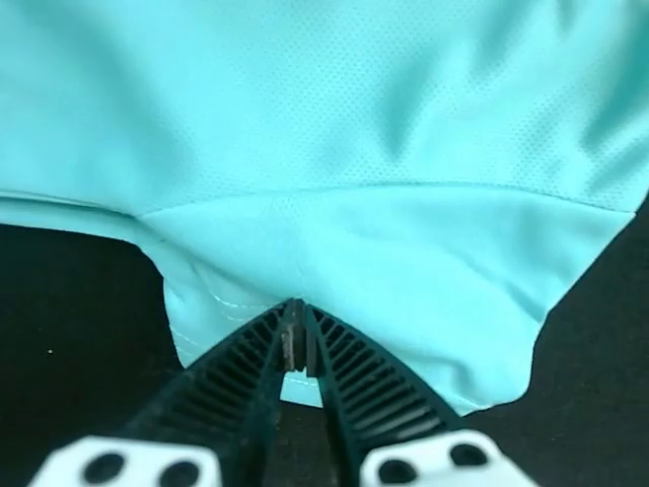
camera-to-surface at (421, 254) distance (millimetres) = 139
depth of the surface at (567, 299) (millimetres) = 167
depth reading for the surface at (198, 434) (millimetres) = 82
